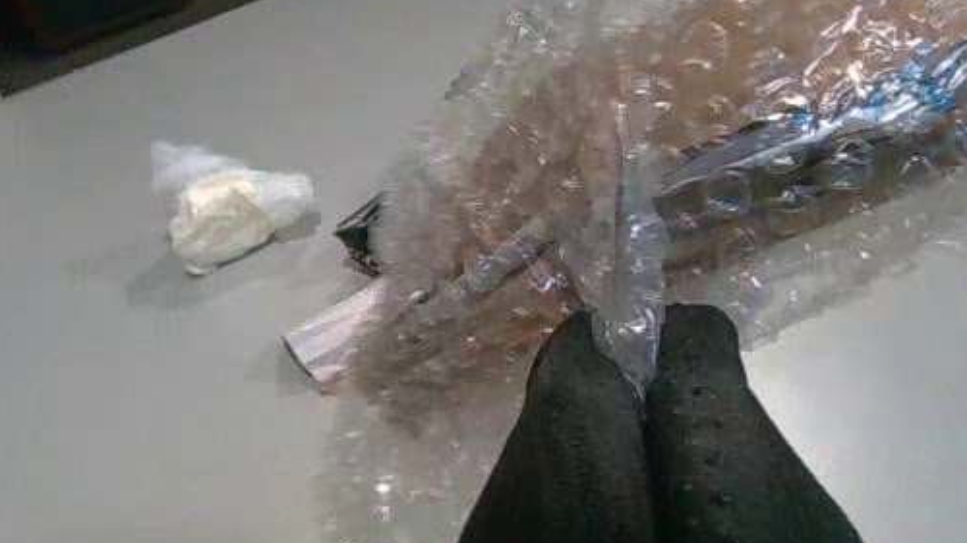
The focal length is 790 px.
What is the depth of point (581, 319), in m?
0.100
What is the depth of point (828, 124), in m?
0.098
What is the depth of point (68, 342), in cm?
32.0
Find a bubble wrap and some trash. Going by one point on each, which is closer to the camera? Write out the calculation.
Bubble wrap: pixel (739, 95), depth ≈ 10.1 cm
Trash: pixel (229, 207), depth ≈ 33.4 cm
Comparison: 10.1 < 33.4
Closer: bubble wrap
